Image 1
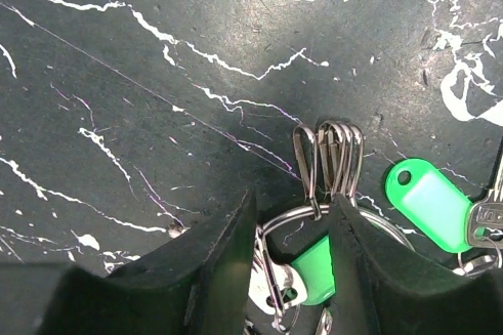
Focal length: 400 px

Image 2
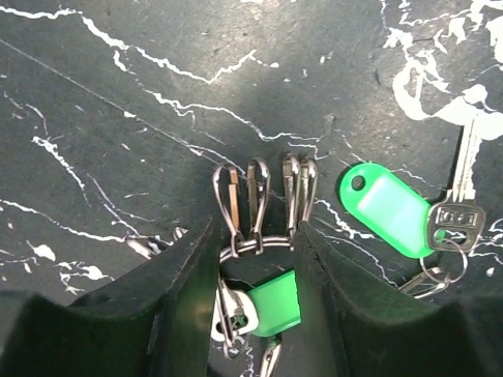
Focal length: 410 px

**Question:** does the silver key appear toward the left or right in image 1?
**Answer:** Right.

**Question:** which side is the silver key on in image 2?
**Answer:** Right.

